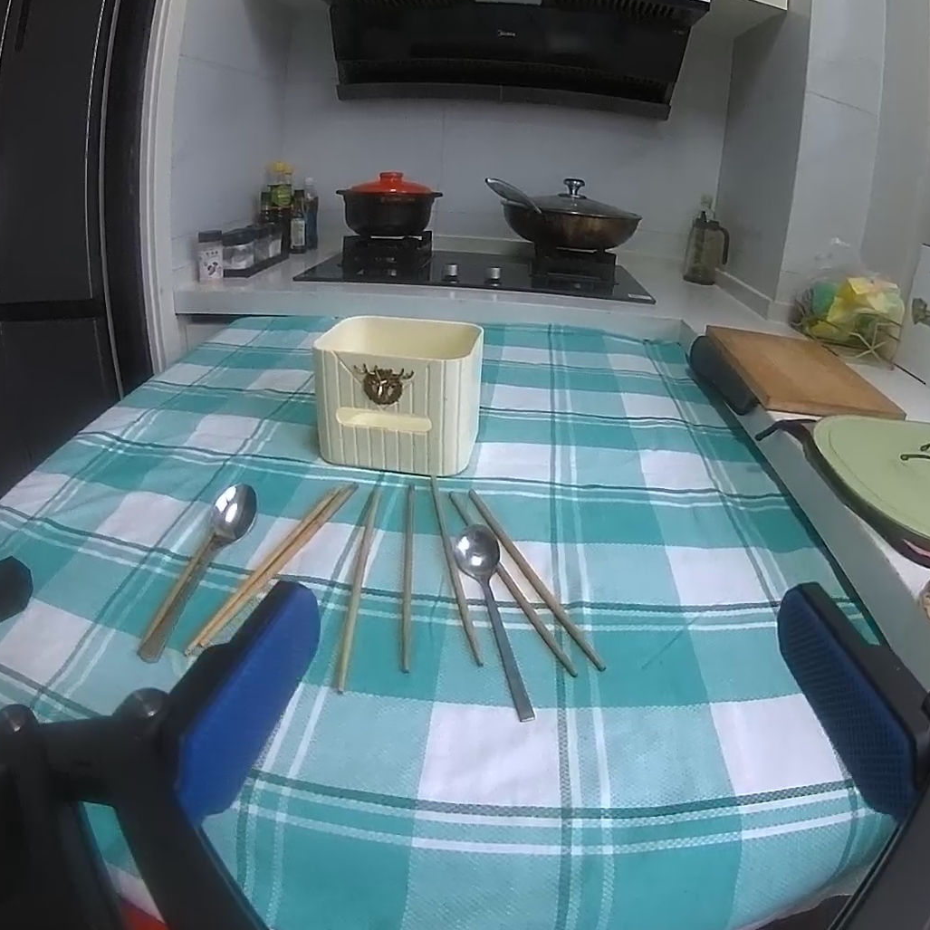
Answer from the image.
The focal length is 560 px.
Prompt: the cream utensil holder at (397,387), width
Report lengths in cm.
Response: Around 16.2 cm.

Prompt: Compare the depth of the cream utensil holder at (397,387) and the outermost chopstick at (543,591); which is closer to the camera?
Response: The outermost chopstick.

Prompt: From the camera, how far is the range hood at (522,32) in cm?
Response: Around 111.2 cm.

